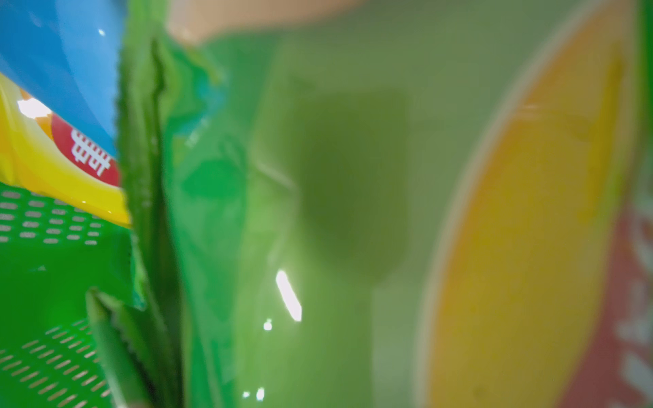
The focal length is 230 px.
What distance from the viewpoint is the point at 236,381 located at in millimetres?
64

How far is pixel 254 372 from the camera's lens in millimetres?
68

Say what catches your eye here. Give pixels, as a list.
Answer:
- green basket (43, 282)
- blurred green bag (247, 212)
- blue bag (70, 63)

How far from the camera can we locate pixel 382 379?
0.076 meters

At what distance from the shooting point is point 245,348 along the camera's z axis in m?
0.061

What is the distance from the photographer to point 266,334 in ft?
0.212
